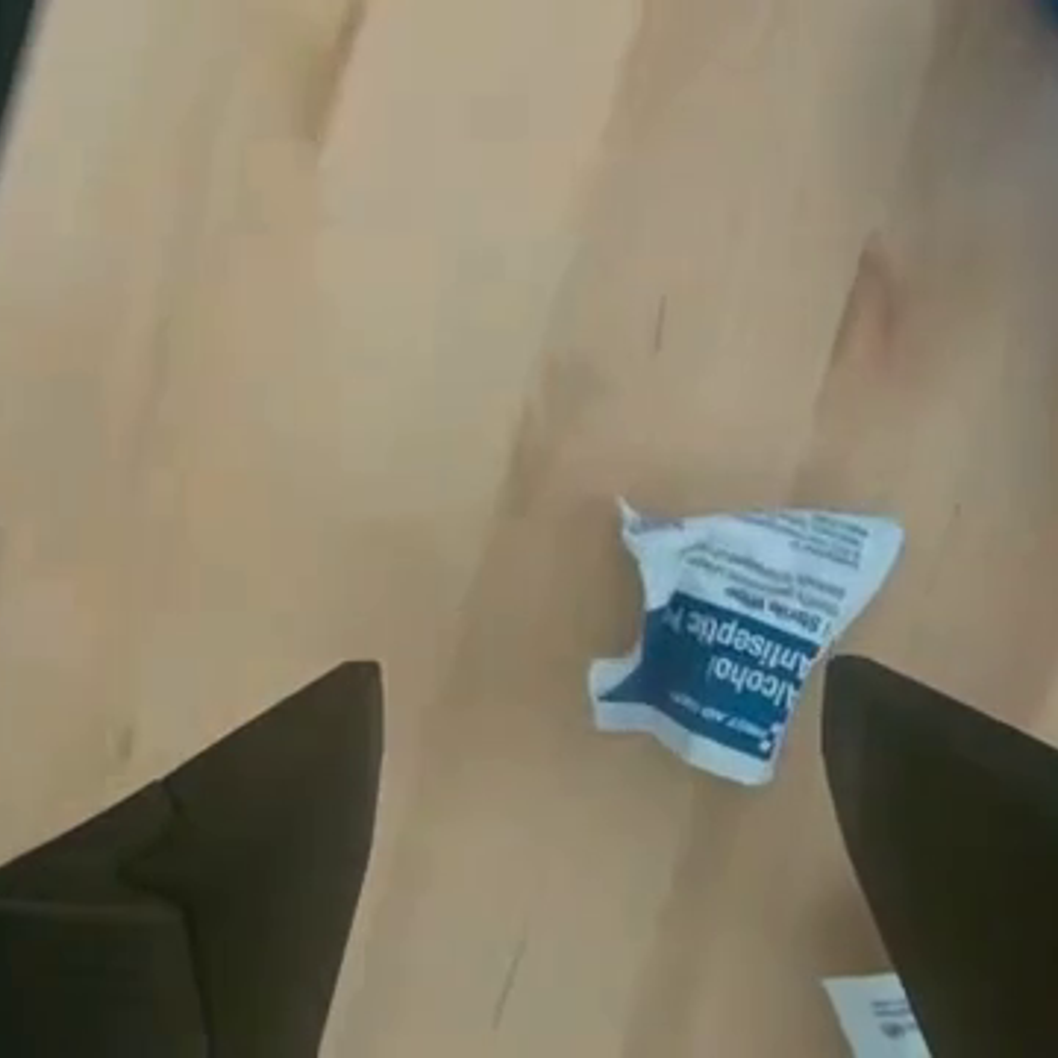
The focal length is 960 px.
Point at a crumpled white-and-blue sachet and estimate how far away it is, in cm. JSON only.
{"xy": [733, 639], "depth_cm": 15.1}
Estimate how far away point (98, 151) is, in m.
0.17
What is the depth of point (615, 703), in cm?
15.6
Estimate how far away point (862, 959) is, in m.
0.16
